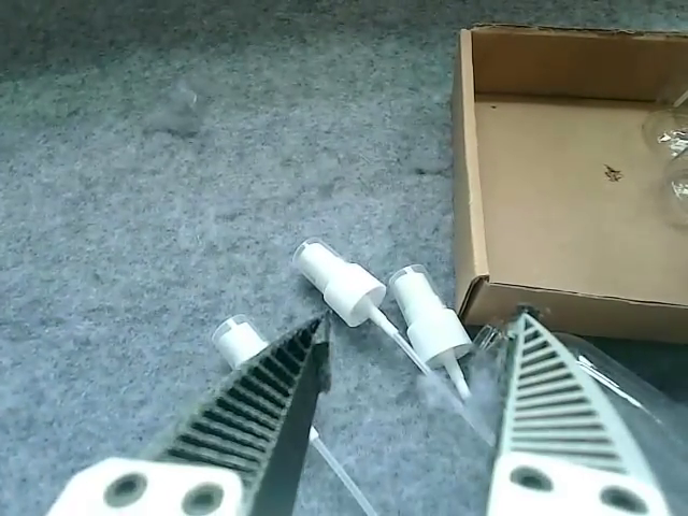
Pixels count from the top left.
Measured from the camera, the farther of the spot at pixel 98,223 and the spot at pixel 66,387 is the spot at pixel 98,223.
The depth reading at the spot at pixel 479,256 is 18.1 cm.
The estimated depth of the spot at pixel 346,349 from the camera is 21.0 cm.
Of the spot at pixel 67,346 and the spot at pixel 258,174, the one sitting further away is the spot at pixel 258,174.
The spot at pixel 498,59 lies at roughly 26.3 cm from the camera.
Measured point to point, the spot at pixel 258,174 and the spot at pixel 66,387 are 13.4 cm apart.
